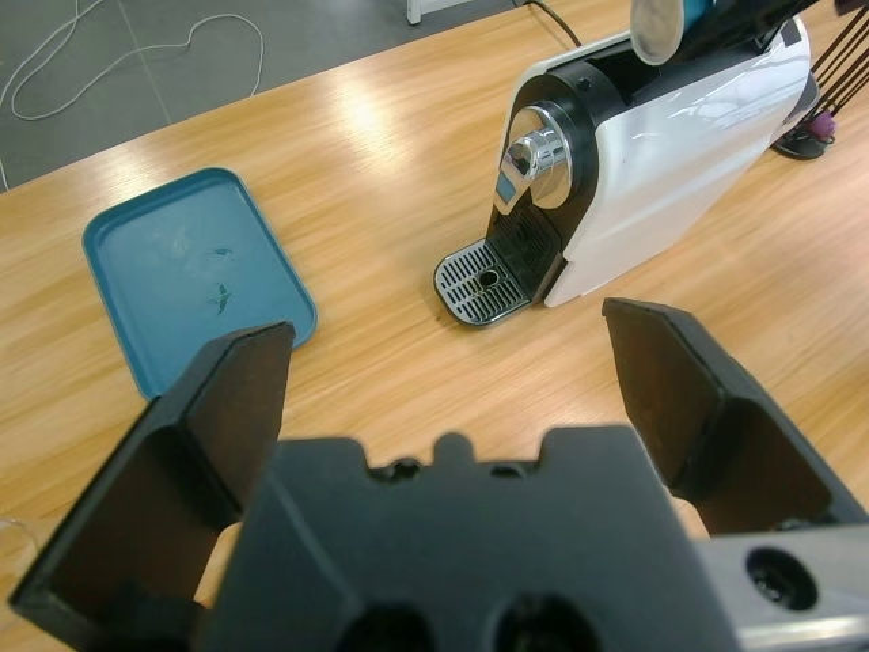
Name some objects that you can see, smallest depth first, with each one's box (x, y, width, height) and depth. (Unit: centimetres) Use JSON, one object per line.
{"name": "white coffee machine", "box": [434, 0, 383, 326], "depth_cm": 23.6}
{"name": "blue plastic tray", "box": [83, 168, 233, 230], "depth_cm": 41.3}

